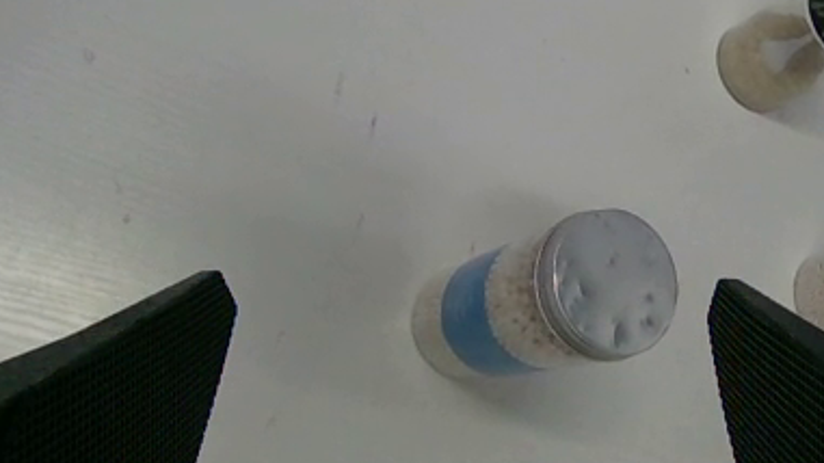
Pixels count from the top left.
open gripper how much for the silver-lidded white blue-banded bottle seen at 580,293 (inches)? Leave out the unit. 2.2
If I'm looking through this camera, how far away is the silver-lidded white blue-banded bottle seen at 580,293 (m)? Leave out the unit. 0.311
